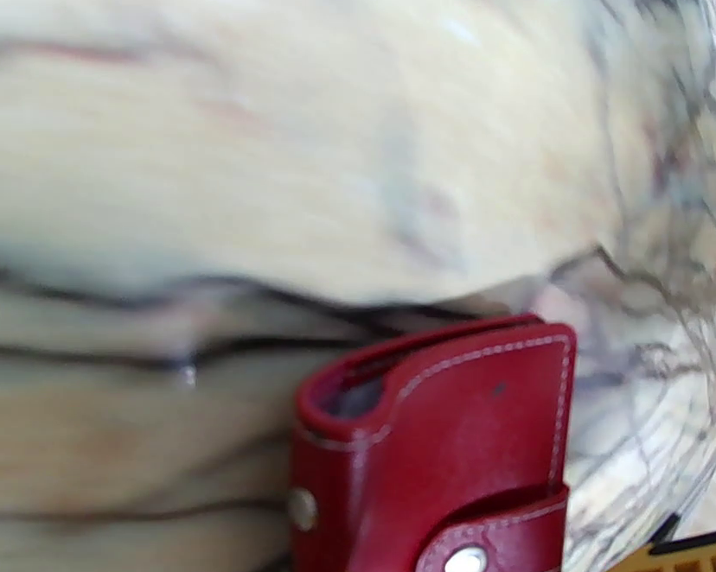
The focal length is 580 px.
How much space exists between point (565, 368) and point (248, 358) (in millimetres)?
70

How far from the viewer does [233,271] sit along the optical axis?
0.077 meters

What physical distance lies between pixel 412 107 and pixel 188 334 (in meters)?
0.050

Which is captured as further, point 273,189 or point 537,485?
point 537,485

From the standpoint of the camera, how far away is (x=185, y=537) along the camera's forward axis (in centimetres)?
8.3

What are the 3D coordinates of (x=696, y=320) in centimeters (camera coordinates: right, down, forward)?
(17.6, 1.5, 25.9)

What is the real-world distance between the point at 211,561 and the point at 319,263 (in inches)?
2.09

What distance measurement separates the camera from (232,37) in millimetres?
67

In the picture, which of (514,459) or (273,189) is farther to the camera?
(514,459)

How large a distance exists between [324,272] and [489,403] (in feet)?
0.144

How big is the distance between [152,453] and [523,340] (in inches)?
2.79

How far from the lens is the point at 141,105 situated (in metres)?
0.062

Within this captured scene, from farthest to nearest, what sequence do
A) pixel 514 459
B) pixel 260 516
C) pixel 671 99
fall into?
pixel 671 99
pixel 514 459
pixel 260 516

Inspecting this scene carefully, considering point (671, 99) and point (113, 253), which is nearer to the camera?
point (113, 253)

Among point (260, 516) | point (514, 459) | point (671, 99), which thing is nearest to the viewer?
point (260, 516)

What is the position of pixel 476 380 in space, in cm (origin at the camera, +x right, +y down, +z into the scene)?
(2.2, 1.7, 10.4)

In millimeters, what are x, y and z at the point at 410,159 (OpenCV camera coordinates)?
(9, -21, 93)

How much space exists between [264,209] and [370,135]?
2.1 centimetres

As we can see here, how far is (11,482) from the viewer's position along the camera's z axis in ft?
0.201

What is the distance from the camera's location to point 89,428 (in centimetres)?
6.8

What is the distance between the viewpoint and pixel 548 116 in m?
0.118

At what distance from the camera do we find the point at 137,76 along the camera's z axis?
0.200 feet

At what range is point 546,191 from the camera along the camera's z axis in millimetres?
124
